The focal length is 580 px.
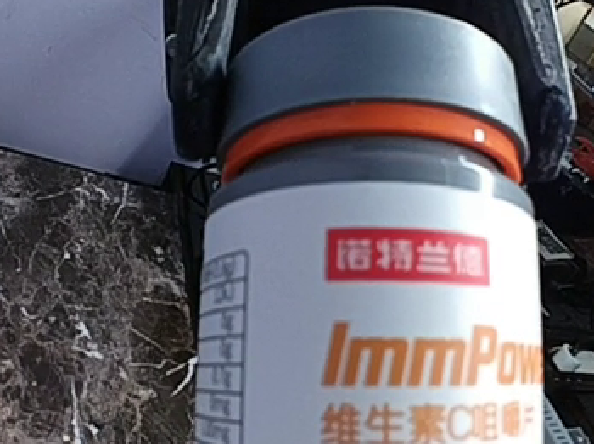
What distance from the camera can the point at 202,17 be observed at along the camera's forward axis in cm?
8.9

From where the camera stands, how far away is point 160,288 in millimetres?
584

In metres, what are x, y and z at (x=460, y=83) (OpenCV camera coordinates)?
(0.021, -0.018, 0.073)

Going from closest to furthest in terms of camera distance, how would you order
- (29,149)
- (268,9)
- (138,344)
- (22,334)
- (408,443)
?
(408,443) < (268,9) < (22,334) < (138,344) < (29,149)

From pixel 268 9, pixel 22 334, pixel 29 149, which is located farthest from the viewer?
pixel 29 149

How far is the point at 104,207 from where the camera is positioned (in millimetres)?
643

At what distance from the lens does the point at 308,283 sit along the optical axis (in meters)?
0.07

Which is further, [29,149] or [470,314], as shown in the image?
[29,149]

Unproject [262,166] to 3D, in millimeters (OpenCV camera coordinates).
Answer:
(-5, -7, 75)

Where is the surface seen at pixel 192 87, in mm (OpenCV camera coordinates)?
(-15, -20, 83)

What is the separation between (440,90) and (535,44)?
3.3 centimetres

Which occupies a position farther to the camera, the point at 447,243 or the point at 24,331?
the point at 24,331

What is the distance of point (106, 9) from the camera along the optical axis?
0.64 meters

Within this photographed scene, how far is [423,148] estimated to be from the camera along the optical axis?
7.1 centimetres

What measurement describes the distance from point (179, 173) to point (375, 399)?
0.74 m

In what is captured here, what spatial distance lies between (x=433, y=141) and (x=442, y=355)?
27 millimetres

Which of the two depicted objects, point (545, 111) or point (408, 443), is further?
point (545, 111)

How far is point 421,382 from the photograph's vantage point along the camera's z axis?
62mm

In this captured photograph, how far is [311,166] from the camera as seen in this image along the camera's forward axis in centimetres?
7.0

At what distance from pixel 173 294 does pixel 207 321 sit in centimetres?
52.8

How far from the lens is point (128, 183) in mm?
705

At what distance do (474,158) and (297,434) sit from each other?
0.136 feet

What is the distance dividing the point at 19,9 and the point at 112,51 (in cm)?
13.0
